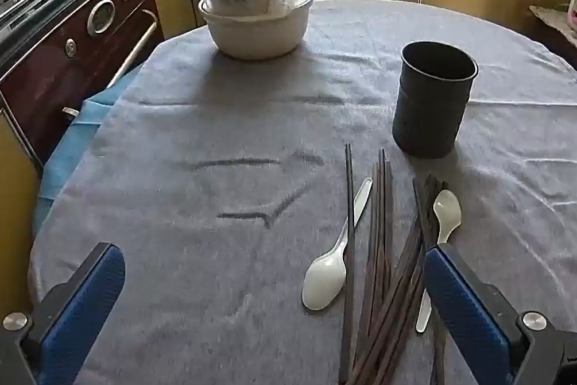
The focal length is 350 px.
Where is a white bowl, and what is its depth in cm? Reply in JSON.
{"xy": [254, 37], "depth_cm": 48.0}
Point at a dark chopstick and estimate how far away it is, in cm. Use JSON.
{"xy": [350, 182], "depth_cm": 32.9}
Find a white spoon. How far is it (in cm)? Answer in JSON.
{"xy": [324, 278], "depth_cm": 25.8}
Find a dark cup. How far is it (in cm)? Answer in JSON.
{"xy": [436, 79], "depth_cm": 28.4}
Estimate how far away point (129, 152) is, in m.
0.39
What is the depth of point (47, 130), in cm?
41.3
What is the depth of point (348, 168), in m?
0.34
